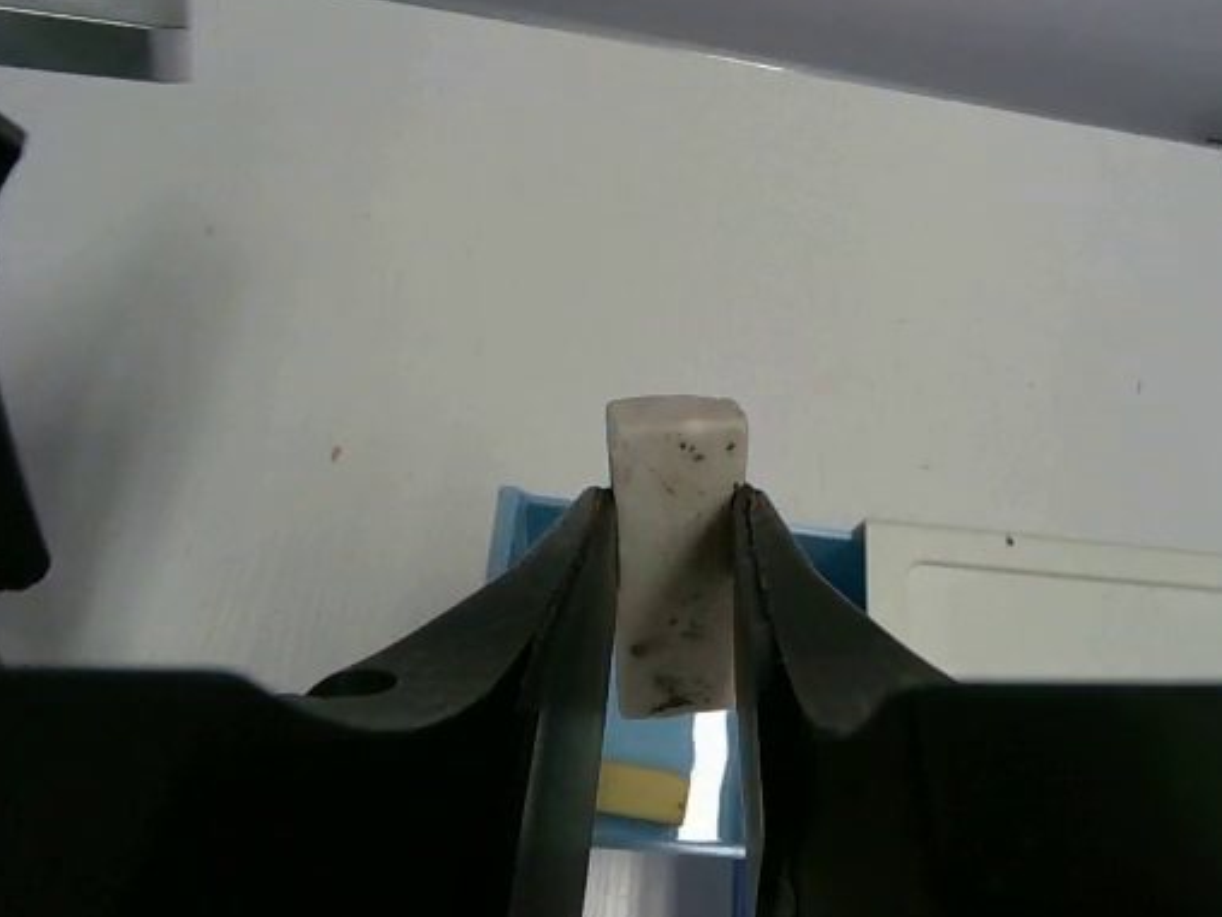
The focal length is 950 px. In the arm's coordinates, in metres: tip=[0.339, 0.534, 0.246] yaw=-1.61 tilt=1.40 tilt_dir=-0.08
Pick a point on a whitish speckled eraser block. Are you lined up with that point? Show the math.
Whitish speckled eraser block: pixel (677, 444)
Spot straight below the gripper: (677, 513)
Gap right in the image ≈ -0.001 m
Gap up in the image ≈ 0.008 m
Image right, in the arm's axes = (cos(yaw), sin(yaw)) = (cos(-1.61), sin(-1.61)) = (-0.039, -0.999)
Image up, in the arm's axes = (-sin(yaw), cos(yaw)) = (0.999, -0.039)
Move = gap right * image right + gap up * image up = -0.001 * (-0.039, -0.999) + 0.008 * (0.999, -0.039) = (0.008, 0.001) m
Target = tip + move = (0.339, 0.534) + (0.008, 0.001) = (0.347, 0.535) m
Length of the move = sqrt(0.008^2 + 0.001^2) = 0.008 m
Lined up (within 0.02 m)? 0.008 < 0.02, so yes
